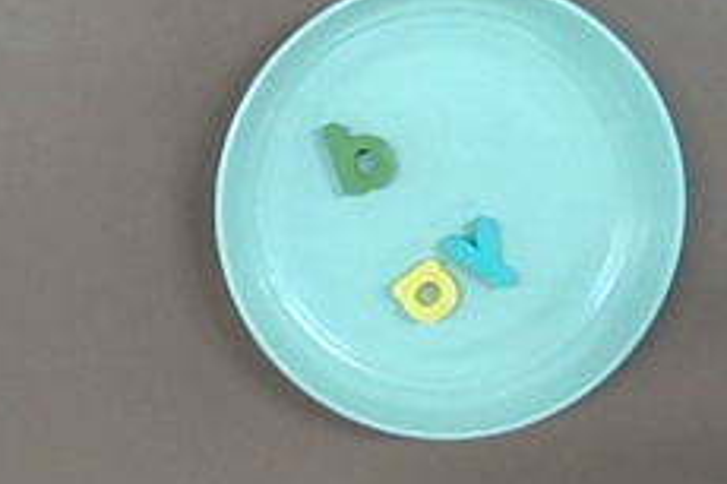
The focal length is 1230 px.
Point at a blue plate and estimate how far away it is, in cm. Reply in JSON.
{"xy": [482, 96], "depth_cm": 52.7}
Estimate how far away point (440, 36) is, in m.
0.521
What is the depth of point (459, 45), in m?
0.522
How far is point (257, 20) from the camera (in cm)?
52.7
